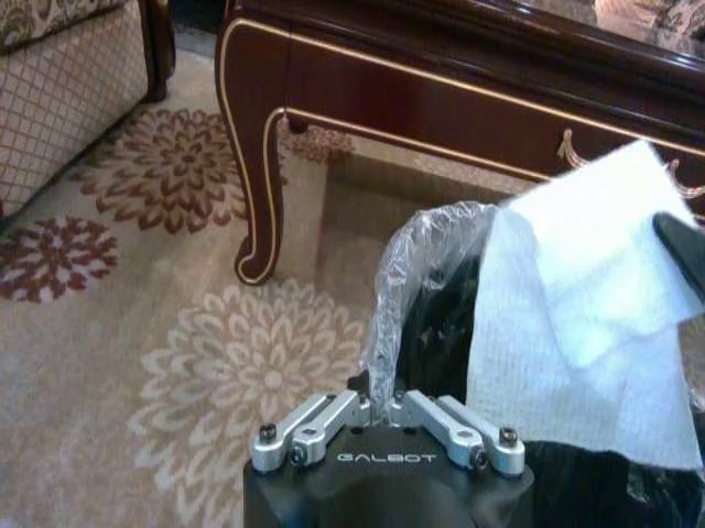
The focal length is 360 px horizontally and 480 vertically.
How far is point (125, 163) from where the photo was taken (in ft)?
3.207

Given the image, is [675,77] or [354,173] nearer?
[675,77]

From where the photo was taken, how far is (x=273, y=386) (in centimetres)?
64.7

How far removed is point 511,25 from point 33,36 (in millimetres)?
851

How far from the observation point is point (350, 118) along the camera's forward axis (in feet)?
2.054

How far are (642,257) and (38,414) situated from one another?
2.422 ft

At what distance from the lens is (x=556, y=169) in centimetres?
66.7

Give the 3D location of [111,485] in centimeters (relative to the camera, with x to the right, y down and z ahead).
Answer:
(-34.3, 23.1, 49.5)

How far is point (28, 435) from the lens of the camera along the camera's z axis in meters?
0.513

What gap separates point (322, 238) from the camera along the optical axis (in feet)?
3.136

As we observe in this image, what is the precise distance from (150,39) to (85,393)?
915mm

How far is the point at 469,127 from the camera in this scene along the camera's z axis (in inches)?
24.97

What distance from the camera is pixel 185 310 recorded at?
71.1 centimetres

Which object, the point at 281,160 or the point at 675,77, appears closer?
the point at 675,77

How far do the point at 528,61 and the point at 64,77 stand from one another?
956 mm

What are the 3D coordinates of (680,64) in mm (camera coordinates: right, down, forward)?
(513, -240, 565)

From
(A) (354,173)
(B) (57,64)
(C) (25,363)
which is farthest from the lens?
(A) (354,173)

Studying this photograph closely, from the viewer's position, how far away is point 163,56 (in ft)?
3.896

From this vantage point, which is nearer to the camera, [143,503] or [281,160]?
[143,503]

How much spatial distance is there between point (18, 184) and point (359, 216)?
77.2 cm

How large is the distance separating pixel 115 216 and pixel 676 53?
112.5 cm

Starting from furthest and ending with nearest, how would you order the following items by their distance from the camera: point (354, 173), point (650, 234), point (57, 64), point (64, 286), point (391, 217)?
1. point (354, 173)
2. point (391, 217)
3. point (57, 64)
4. point (64, 286)
5. point (650, 234)

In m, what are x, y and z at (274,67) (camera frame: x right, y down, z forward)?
(-0.136, -0.246, 0.589)
